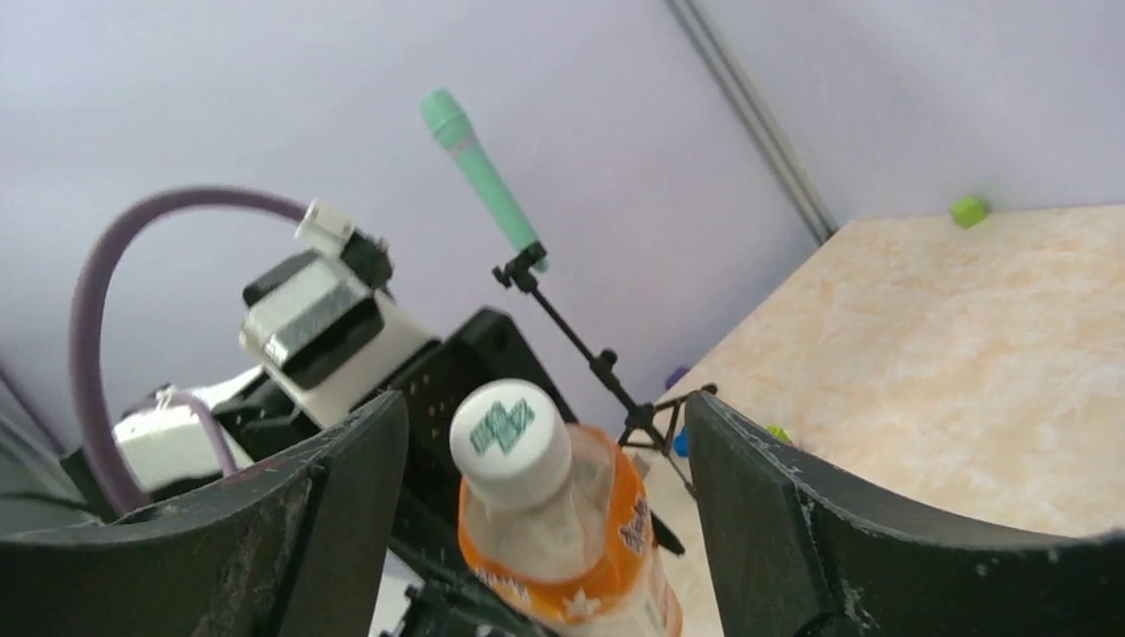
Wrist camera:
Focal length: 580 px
Question: If the two objects were slid sideways until they lined up along the camera's line of sight, which would block the other from view, the green cube near (970, 209) or the pale round plastic screw cap near (510, 438)?
Answer: the pale round plastic screw cap

Question: Viewed from the camera, which direction does the green cube near (970, 209) move if it trades places with the green microphone: left or right?
Answer: left

Question: If only the left half of the picture were blacked out, would the green cube near (970, 209) be mostly blacked out too?
Answer: no

Question: A shout from the camera bounces off each object. Which of the pale round plastic screw cap near (510, 438) or the green microphone sends its echo back slower?
Answer: the green microphone

